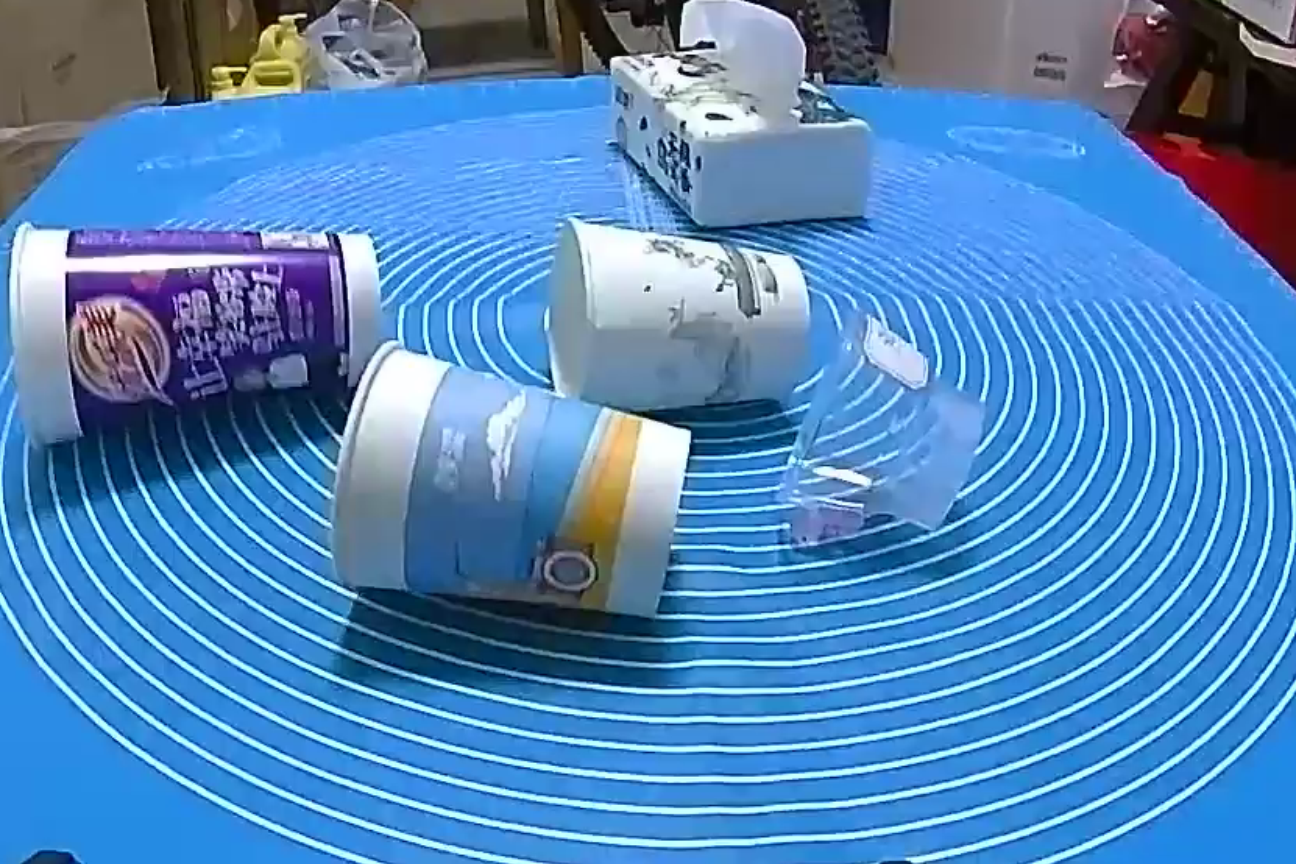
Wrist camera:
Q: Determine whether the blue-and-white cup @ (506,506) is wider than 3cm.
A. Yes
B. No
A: A
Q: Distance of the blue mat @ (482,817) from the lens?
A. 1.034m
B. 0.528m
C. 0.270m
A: C
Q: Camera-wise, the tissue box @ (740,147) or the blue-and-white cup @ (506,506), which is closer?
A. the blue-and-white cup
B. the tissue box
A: A
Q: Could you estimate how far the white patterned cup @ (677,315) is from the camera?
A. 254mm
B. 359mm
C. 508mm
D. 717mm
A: B
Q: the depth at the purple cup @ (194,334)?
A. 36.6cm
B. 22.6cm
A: A
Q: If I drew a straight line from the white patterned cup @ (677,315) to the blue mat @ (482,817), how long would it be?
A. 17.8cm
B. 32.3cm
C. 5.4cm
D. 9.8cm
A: A
